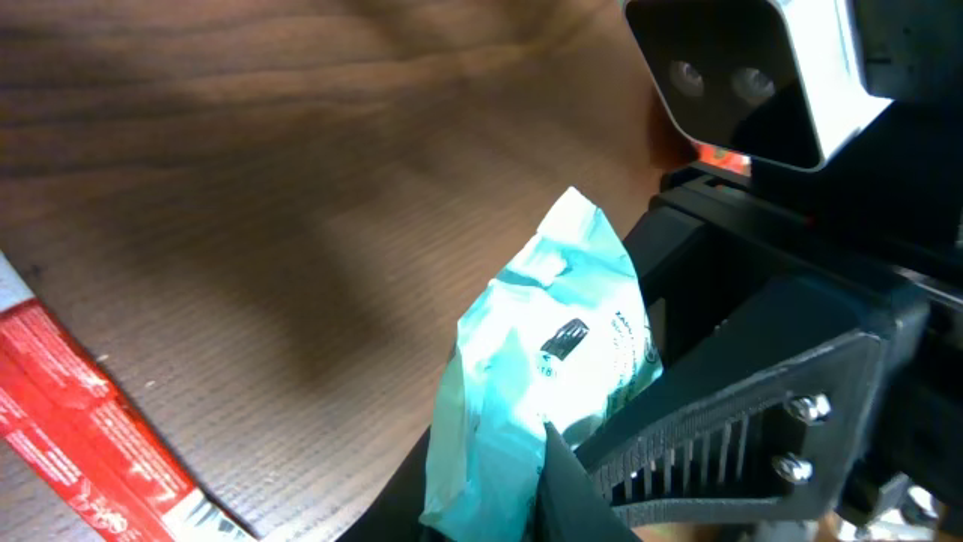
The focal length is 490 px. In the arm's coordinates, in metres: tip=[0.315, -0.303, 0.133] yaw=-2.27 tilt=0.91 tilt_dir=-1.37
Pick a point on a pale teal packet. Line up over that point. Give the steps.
Pale teal packet: at (552, 362)
Going straight down, the gripper lands at: (272, 405)
Gap right in the image ≈ 0.008 m
Gap up in the image ≈ 0.016 m
Image right, in the arm's axes = (cos(yaw), sin(yaw)) = (cos(-2.27), sin(-2.27)) = (-0.644, -0.765)
Image up, in the arm's axes = (-sin(yaw), cos(yaw)) = (0.765, -0.644)
Move = gap right * image right + gap up * image up = 0.008 * (-0.644, -0.765) + 0.016 * (0.765, -0.644) = (0.007, -0.016) m
Goal = tip + move = (0.315, -0.303) + (0.007, -0.016) = (0.322, -0.319) m
Distance to move = sqrt(0.007^2 + (-0.016)^2) = 0.017 m
Already lined up (within 0.02 m)? 0.017 < 0.02, so yes
